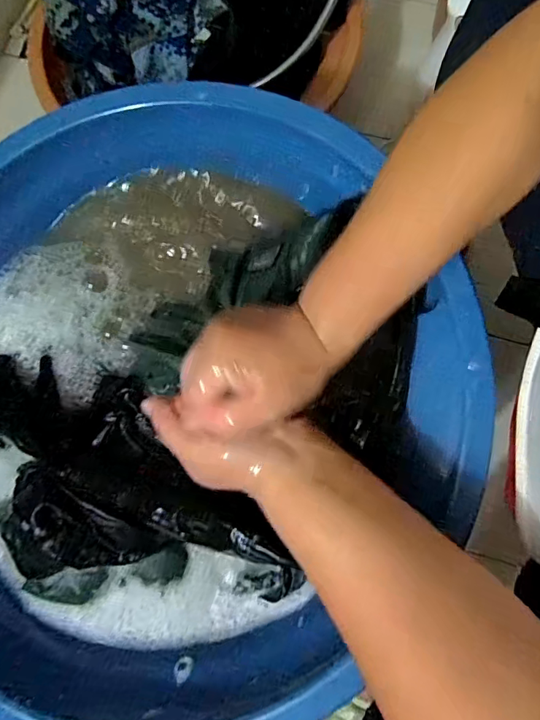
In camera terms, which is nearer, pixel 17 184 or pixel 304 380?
pixel 304 380

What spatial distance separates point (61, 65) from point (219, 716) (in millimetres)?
755

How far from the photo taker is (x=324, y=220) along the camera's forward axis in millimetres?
356

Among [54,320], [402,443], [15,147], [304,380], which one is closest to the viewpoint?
[304,380]

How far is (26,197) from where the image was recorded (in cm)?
45.6

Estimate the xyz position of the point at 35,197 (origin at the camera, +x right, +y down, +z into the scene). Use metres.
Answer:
(-0.211, -0.160, 0.458)

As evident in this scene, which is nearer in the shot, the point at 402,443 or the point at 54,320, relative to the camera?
the point at 402,443

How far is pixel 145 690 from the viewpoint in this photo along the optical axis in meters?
0.42

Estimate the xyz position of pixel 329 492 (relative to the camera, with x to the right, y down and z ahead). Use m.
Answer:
(0.041, 0.074, 0.306)

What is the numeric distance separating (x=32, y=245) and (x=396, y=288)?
1.205ft

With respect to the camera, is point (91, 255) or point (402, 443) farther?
point (91, 255)

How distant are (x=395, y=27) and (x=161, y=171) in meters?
0.68

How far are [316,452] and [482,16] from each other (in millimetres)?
373

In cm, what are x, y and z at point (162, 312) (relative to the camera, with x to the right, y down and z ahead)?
(-9.4, -5.4, 46.6)

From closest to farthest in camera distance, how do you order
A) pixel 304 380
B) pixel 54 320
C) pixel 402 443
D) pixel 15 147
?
pixel 304 380 < pixel 402 443 < pixel 15 147 < pixel 54 320

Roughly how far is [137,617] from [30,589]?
88 mm

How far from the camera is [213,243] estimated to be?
462 mm

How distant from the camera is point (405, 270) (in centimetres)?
28.4

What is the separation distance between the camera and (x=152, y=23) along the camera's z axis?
54.3cm

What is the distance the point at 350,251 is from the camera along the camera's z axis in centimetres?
29.3

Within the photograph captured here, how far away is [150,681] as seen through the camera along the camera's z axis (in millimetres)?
424

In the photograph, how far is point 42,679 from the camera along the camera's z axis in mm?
426

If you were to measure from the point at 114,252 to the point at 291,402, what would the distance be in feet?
0.91
